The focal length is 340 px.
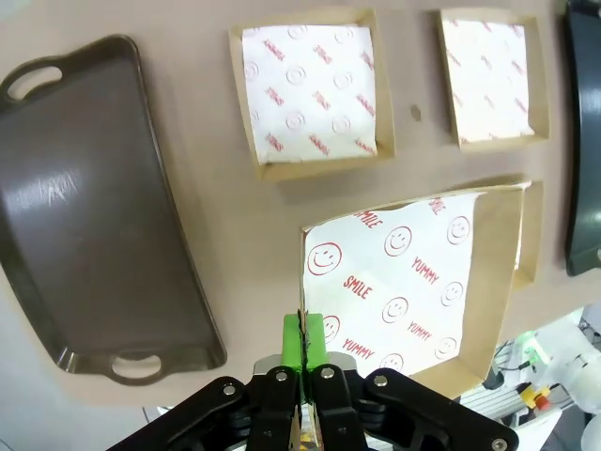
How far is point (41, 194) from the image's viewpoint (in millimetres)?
316

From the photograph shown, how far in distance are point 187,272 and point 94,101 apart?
21.4 cm

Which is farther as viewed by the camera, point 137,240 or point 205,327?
point 205,327

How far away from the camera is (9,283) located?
0.34 meters

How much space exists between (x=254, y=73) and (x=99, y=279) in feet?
0.97

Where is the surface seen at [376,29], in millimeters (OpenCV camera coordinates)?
(69, -181, 266)

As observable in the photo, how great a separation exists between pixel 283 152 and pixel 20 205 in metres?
0.33

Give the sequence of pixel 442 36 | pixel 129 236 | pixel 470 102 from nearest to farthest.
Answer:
pixel 442 36
pixel 470 102
pixel 129 236

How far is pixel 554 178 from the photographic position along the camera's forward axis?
0.35 meters

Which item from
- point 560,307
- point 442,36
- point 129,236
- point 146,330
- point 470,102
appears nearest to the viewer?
point 442,36

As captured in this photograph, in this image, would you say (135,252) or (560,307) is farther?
(560,307)

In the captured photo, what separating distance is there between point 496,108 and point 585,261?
300 millimetres

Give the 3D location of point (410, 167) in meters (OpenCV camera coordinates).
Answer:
(0.115, -0.065, 0.337)

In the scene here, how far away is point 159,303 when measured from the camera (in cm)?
37.6

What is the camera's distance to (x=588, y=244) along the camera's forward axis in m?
0.39

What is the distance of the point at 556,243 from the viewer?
0.39 meters

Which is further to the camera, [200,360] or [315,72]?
[200,360]

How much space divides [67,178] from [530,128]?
1.742ft

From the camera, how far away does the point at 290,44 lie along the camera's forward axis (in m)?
0.28

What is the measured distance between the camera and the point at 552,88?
12.07 inches

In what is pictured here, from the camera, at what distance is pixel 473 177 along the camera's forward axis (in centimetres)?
34.5

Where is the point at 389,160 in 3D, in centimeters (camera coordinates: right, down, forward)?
(9.0, -7.1, 33.3)

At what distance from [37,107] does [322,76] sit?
0.32 metres
